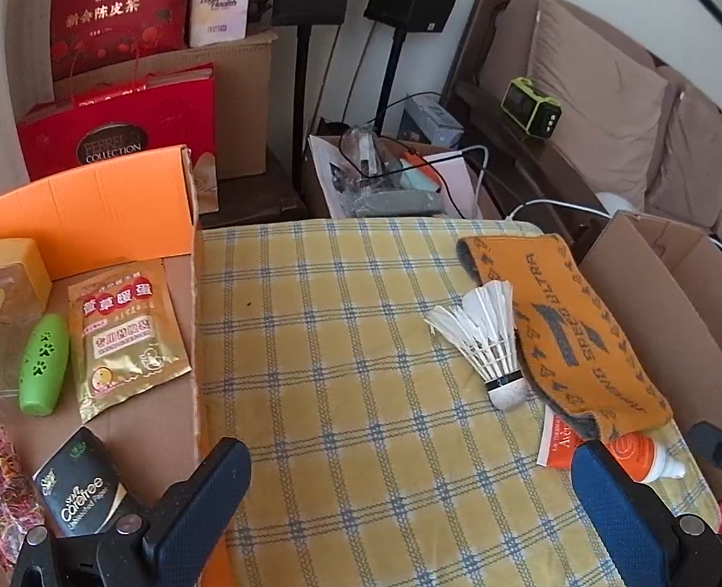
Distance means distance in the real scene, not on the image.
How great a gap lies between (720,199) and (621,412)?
1.60m

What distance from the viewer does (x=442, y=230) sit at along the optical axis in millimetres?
363

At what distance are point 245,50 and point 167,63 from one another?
12.4 centimetres

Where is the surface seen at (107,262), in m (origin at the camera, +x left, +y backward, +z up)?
(0.212, -0.269, 0.031)

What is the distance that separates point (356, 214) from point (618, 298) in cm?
38.8

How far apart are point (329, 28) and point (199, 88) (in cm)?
52.1

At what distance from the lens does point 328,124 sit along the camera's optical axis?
94.4 cm

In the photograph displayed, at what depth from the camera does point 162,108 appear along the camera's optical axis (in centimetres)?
44.3

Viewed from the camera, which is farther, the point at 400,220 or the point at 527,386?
the point at 400,220

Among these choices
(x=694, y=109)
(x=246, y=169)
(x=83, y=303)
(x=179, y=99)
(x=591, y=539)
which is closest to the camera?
(x=591, y=539)

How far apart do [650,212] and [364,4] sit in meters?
1.11

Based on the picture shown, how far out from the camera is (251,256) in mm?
304

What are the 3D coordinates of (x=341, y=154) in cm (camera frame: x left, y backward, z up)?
(4.1, -67.3, 25.5)

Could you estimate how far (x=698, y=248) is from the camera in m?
0.43

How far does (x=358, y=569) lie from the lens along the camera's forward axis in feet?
0.54

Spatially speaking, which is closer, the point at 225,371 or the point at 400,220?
the point at 225,371

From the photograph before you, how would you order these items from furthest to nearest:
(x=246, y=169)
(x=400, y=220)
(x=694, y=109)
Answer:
(x=694, y=109), (x=246, y=169), (x=400, y=220)

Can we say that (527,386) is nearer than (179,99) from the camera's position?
Yes

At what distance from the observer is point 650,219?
1.247 ft

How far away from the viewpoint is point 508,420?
0.24 metres

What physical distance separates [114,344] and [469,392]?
247 mm

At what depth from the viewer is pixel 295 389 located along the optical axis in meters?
0.23

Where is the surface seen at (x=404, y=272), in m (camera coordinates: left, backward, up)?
(-0.036, -0.319, 0.018)
